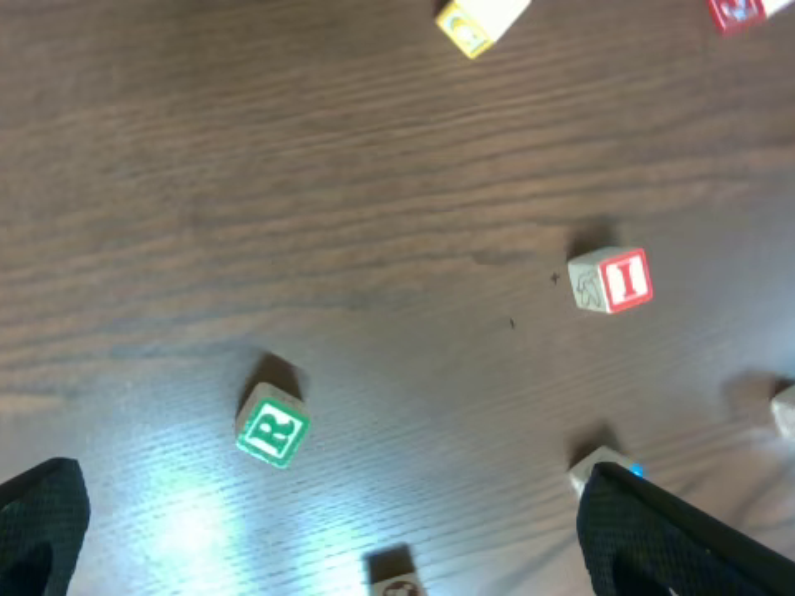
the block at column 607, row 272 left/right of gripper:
right
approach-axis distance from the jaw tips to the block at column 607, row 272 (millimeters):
204
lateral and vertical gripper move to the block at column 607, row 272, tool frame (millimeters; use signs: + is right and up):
(155, -46)
